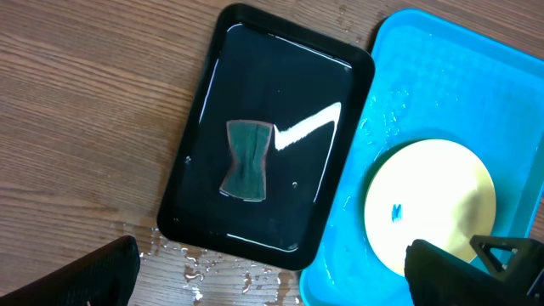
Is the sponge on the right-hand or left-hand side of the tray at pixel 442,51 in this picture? left
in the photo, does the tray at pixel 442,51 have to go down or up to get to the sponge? down
